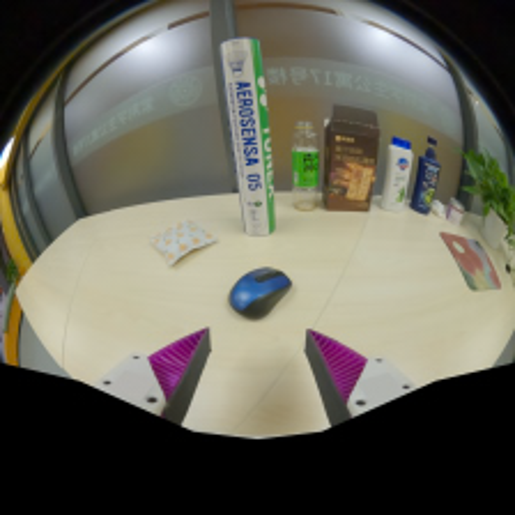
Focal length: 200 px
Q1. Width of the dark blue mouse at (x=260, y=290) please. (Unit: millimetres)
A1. Approx. 75 millimetres.

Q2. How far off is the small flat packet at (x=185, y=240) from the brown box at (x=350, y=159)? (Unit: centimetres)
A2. Approx. 38.3 centimetres.

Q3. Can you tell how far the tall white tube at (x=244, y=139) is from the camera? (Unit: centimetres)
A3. Approx. 27.5 centimetres.

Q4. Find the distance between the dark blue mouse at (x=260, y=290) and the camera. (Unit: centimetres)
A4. Approx. 25.2 centimetres.

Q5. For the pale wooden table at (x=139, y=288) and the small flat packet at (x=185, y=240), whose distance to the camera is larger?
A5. The small flat packet.

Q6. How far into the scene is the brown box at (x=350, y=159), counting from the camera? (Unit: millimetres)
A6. Approx. 364 millimetres.

